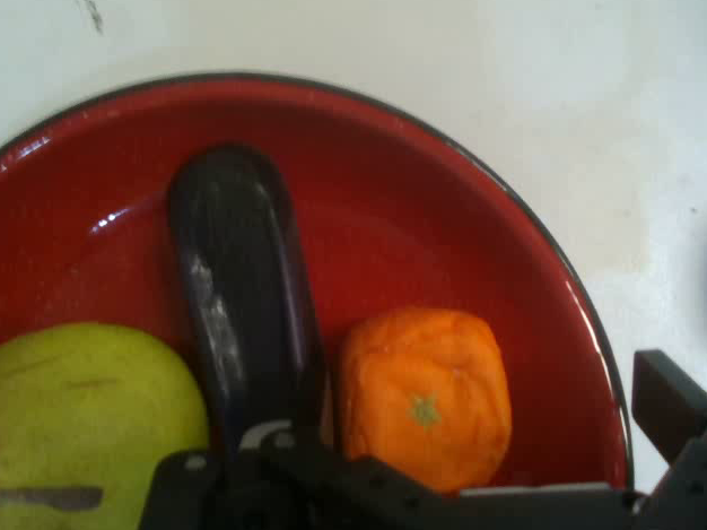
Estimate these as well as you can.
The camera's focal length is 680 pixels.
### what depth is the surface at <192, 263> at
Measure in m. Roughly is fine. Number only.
0.21

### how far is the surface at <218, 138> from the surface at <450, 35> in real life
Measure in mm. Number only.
97

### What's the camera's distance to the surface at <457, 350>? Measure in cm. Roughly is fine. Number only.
19

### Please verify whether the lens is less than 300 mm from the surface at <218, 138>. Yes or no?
Yes.

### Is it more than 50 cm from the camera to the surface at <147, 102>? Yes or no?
No.

